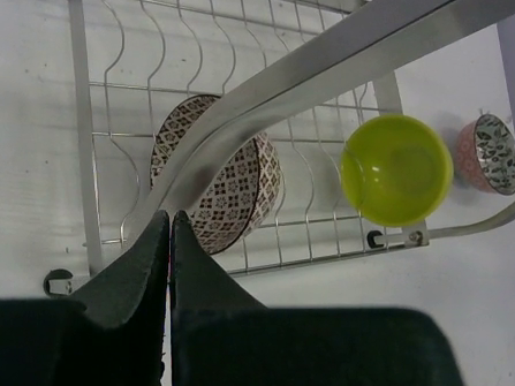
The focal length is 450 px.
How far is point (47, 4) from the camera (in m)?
0.399
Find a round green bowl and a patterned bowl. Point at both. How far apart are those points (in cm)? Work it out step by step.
Round green bowl: pixel (395, 161), depth ≈ 48.6 cm
Patterned bowl: pixel (487, 138), depth ≈ 66.7 cm
Difference across the image ≈ 22.6 cm
Depth difference = 66.7 − 48.6 = 18.1 cm
Total distance = √(difference across the image² + depth difference²) = √(22.6² + 18.1²) = 29.0 cm
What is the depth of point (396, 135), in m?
0.477
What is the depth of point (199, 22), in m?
0.484
